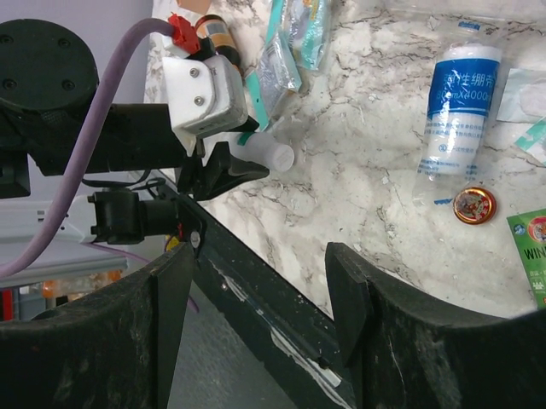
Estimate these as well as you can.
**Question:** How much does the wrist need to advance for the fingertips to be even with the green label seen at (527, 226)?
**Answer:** 3.0 cm

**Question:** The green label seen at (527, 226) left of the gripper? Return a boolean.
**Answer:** False

